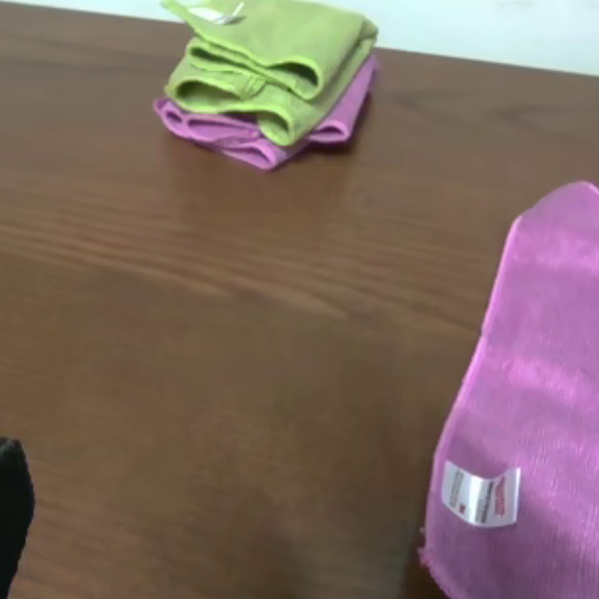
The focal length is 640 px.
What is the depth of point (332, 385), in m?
0.297
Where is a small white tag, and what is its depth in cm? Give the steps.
Pixel: (480, 499)
Opposite edges: (441, 492), (518, 499)
Span in pixels = √((518 - 441)² + (499 - 492)²) = 77 px
Physical span ≈ 3.1 cm
Distance = focal length × physical span / span in pixels = 640 × 3.1 / 77 = 25.8 cm
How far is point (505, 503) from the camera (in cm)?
25.4
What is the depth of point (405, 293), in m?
0.347
